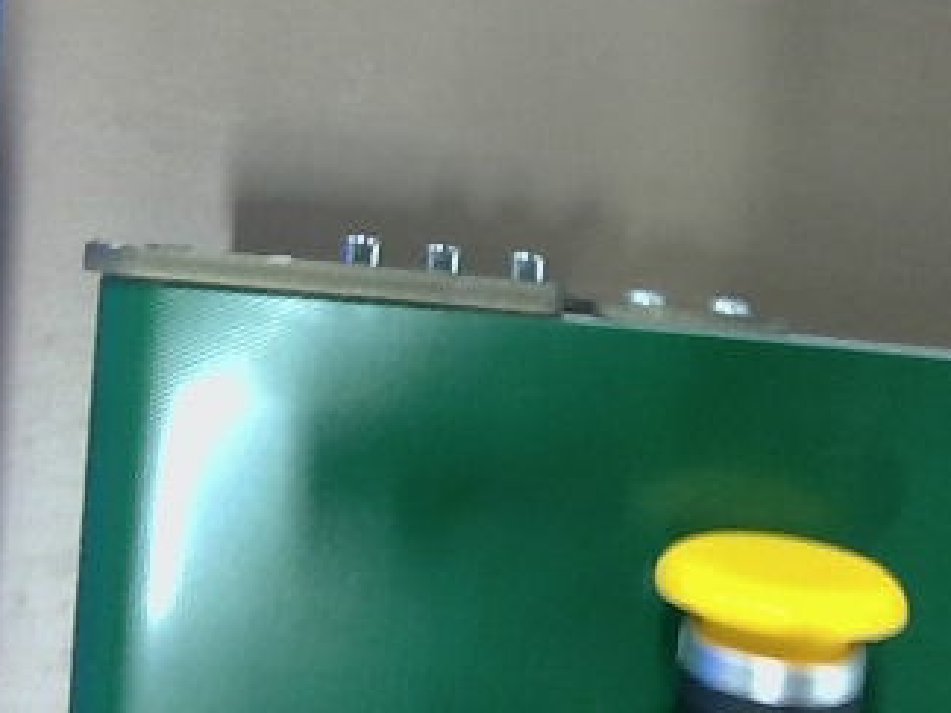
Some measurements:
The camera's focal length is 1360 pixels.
Q1. What's the range from the camera to the yellow button located at (767, 594)? Use cm.
A1. It's roughly 22.8 cm from the lens.

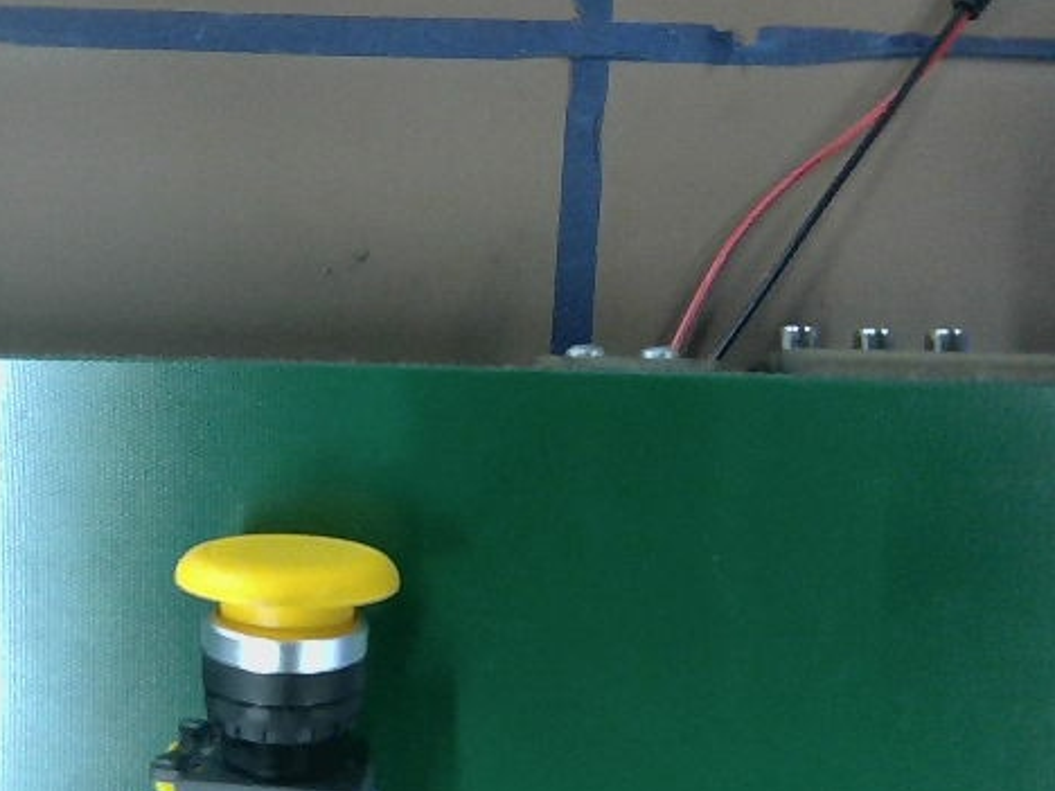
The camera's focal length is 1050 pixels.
Q2. What's the range from the camera to the yellow button located at (269, 580)? Use cm.
A2. It's roughly 18.2 cm from the lens.

